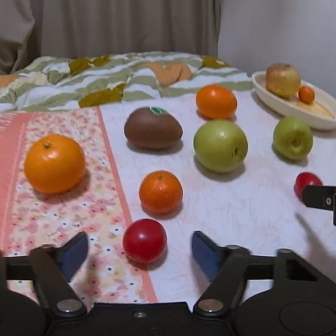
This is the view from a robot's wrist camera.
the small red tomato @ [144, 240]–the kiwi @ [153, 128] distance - 12.9 centimeters
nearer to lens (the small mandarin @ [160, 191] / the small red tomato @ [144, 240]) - the small red tomato
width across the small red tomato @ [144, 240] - 3.1 centimeters
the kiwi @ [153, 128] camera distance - 24.5 centimeters
